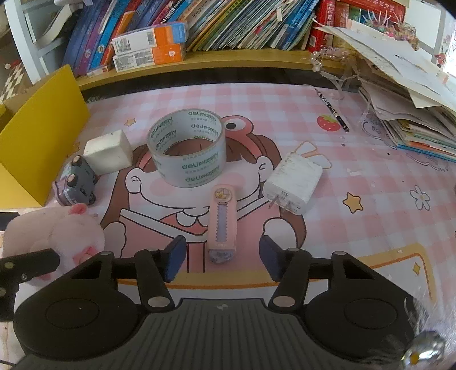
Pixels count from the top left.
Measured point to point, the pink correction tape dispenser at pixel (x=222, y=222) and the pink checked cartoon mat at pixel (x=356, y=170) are 6.9 inches apart.
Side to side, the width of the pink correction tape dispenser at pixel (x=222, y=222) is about 0.9 inches.
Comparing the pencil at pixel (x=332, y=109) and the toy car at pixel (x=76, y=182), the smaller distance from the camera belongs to the toy car.
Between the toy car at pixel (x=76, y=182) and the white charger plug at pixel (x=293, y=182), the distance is 8.6 inches.
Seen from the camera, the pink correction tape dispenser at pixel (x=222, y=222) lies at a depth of 7.0 inches.
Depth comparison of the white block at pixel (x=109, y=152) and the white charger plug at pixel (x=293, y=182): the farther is the white block.
